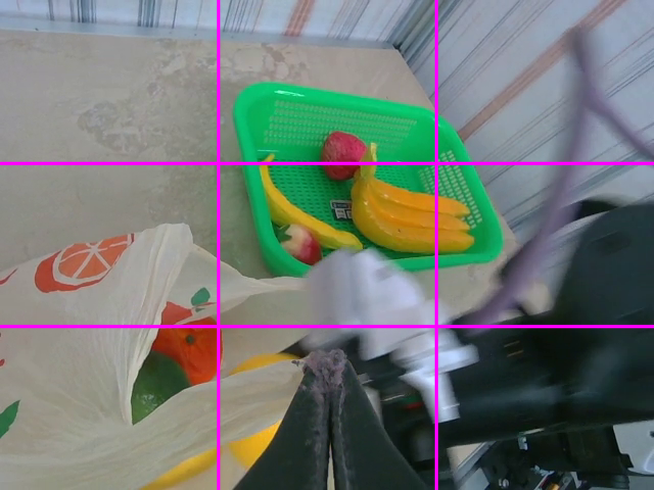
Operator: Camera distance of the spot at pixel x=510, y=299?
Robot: 120 mm
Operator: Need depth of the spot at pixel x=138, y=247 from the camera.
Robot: 236 mm
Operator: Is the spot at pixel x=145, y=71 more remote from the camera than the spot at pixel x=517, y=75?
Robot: no
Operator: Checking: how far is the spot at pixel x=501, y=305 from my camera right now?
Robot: 121 mm
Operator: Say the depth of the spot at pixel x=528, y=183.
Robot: 780 mm
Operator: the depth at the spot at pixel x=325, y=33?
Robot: 789 mm
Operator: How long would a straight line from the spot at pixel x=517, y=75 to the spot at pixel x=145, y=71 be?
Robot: 651 mm
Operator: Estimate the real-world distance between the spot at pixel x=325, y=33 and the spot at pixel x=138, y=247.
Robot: 703 mm
